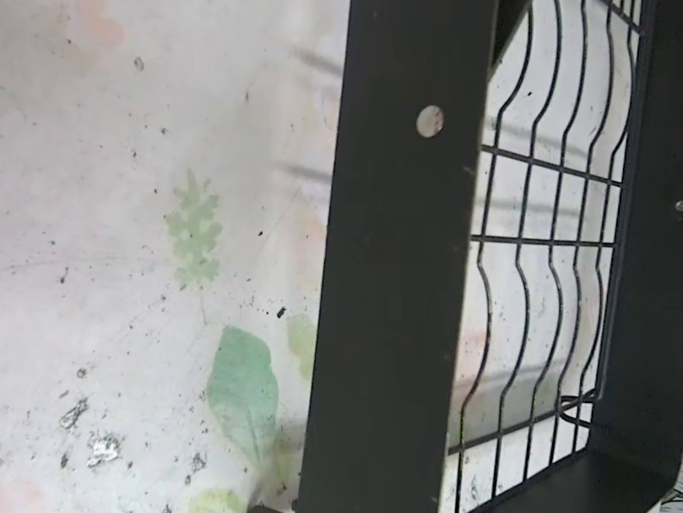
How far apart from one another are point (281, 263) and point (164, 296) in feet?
0.17

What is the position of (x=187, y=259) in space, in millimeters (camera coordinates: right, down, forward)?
(-51, 1, 178)

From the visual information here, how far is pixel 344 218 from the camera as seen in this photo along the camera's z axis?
183 mm

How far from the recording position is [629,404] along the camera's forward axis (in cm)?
39.5

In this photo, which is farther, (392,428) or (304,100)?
(304,100)

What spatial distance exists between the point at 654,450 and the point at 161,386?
0.33m

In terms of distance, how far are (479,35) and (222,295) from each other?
10.7 cm

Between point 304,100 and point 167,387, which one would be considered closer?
point 167,387

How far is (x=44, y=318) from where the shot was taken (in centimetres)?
14.4

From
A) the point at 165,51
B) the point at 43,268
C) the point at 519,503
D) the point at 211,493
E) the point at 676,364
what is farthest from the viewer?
the point at 676,364

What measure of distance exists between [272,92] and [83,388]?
0.11 metres

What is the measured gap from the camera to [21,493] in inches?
5.72

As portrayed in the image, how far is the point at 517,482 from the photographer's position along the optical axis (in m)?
0.36

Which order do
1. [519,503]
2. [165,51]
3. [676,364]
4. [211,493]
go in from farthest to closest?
[676,364] → [519,503] → [211,493] → [165,51]

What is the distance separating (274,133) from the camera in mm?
200

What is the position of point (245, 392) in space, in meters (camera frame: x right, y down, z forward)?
(-0.037, 0.046, 0.204)

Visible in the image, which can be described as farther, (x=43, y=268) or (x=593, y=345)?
(x=593, y=345)

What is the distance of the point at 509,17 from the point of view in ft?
0.52

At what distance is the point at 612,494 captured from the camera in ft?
1.12

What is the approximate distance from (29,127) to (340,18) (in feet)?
0.41

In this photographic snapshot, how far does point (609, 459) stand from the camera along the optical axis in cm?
39.4

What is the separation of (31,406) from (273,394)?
0.09 meters

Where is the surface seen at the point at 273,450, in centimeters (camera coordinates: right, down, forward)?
(-2.8, 6.9, 21.8)
